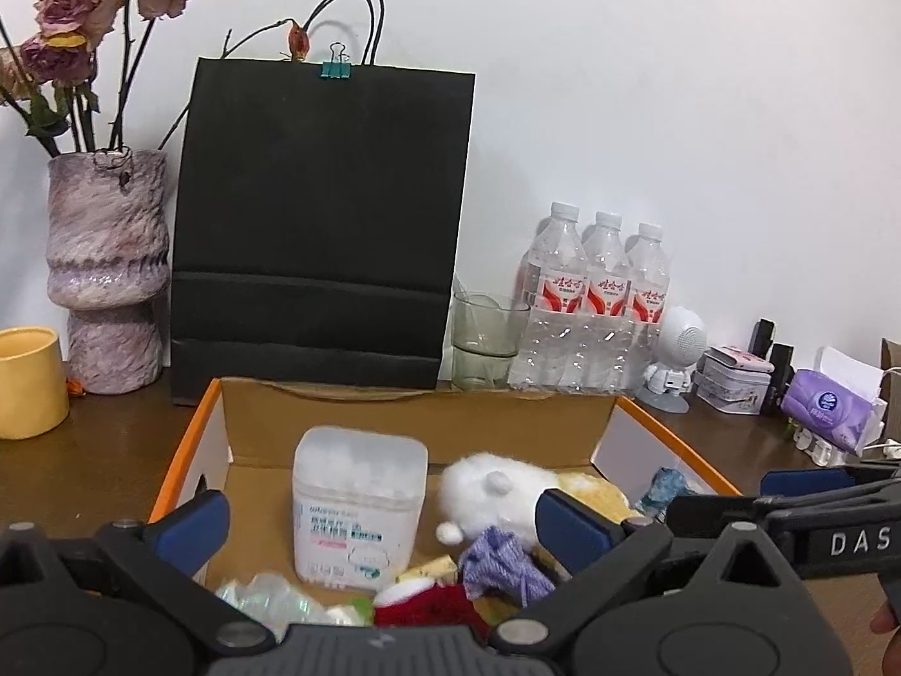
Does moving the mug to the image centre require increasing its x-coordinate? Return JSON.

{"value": "yes"}

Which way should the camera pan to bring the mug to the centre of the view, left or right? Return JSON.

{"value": "left"}

